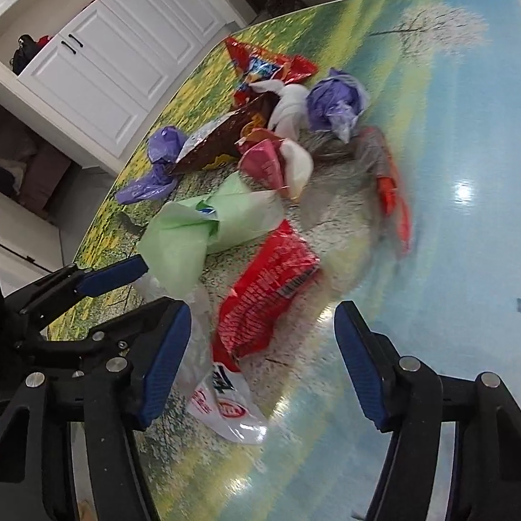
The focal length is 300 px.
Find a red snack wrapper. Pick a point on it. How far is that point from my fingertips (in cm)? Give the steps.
Where the fingertips would meet: at (264, 313), depth ≈ 12.9 cm
Red snack wrapper: at (284, 265), depth ≈ 13.1 cm
Ahead = object depth - fingertip depth = 13.1 - 12.9 = 0.2 cm
Right of the fingertips ≈ 0.9 cm
Down from the fingertips ≈ -2.2 cm
Distance = √(ahead² + right² + down²) = √(0.2² + 0.9² + (-2.2)²) = 2.4 cm
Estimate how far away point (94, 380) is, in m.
0.07
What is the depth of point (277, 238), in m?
0.13
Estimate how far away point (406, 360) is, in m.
0.07
